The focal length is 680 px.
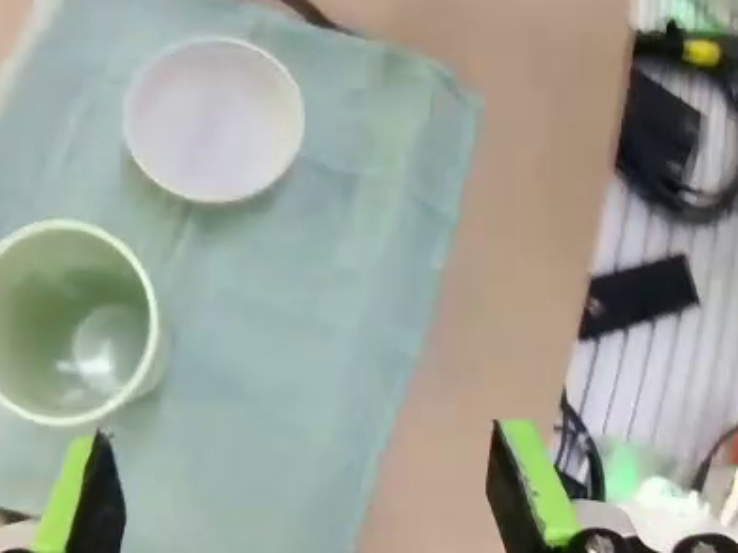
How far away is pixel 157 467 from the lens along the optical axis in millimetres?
416

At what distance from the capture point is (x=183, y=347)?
43.6 centimetres

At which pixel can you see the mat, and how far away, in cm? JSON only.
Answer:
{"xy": [273, 316], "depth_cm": 45.1}

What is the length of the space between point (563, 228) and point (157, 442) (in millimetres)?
336

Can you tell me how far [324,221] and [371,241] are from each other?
0.116 ft

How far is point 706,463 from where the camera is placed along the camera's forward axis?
0.60 metres

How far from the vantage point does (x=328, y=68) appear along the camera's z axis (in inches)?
19.00

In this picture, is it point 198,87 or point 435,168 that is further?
point 435,168

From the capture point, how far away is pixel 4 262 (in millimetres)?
279

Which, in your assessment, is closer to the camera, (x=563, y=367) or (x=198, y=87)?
(x=198, y=87)

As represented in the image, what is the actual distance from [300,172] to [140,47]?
0.15 m

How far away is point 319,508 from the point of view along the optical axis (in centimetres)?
43.5

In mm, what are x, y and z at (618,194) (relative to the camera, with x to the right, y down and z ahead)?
(269, -86, 699)

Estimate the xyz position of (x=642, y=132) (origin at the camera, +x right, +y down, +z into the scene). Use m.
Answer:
(0.303, -0.157, 0.703)

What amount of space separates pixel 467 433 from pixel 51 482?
28.5 cm

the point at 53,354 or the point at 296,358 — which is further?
the point at 296,358

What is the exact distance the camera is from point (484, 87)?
1.721 feet

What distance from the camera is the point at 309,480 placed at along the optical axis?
435 millimetres
